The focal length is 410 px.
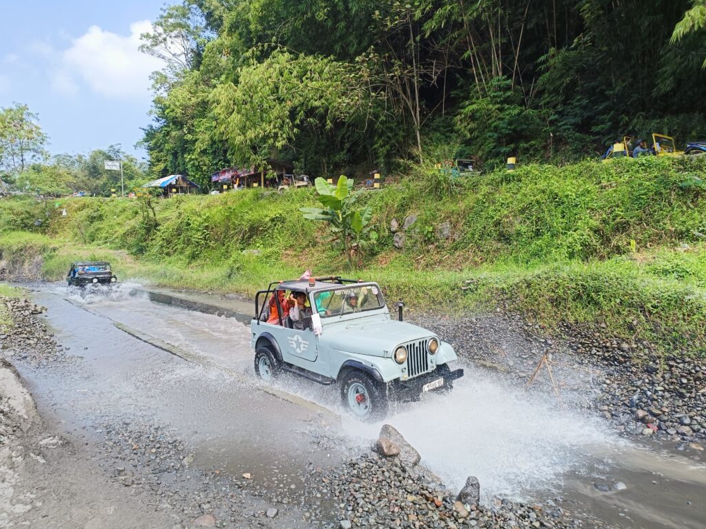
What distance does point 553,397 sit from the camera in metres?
6.32

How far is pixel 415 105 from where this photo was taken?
20.1 meters

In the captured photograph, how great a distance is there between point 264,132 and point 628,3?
48.3 ft

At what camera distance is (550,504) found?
4.01 meters

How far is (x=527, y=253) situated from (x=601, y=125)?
22.7 feet

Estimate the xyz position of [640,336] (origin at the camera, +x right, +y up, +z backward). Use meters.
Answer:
(4.54, -1.13, -6.52)

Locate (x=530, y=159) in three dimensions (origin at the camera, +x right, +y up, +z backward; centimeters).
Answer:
(668, 396, -1551)

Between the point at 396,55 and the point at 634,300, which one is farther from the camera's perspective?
the point at 396,55

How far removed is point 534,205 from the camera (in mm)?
11434

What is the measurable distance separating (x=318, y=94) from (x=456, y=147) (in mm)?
6612

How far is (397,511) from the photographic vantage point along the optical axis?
12.4ft

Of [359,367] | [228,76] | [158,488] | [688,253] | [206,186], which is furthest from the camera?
[206,186]

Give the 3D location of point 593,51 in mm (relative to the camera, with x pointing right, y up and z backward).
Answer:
(8654, 7683, -14812)

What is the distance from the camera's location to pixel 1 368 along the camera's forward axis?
26.3 feet

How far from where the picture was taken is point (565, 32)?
17.8 meters

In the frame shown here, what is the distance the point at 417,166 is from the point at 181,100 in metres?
27.4

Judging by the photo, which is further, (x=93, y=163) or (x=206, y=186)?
(x=93, y=163)

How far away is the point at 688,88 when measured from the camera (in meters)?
12.7

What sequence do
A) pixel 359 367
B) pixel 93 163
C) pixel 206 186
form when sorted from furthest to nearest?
pixel 93 163, pixel 206 186, pixel 359 367

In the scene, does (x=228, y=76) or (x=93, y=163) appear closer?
(x=228, y=76)

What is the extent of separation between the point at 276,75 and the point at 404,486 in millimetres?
18761

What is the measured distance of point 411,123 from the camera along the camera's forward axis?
21.8 meters

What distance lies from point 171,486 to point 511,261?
9.35m
